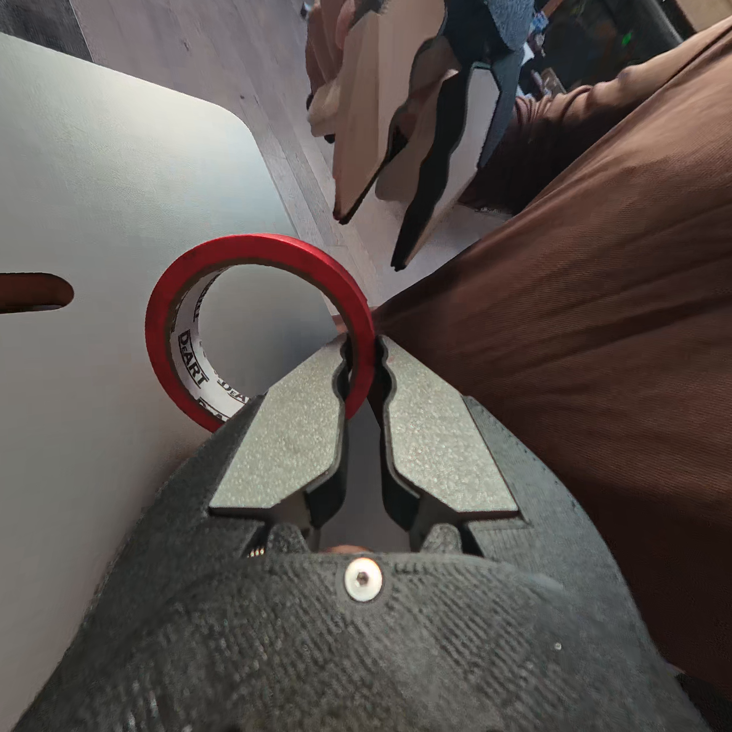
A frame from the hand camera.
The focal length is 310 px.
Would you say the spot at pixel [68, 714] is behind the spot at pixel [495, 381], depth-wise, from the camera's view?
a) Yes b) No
b
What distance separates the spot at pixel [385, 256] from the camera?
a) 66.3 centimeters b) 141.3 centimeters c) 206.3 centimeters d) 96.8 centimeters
c
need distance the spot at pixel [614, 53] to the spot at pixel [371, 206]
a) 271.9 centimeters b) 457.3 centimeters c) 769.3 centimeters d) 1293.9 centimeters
b
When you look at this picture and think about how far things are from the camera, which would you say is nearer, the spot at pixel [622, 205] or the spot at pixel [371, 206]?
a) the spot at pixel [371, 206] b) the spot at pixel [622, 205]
b
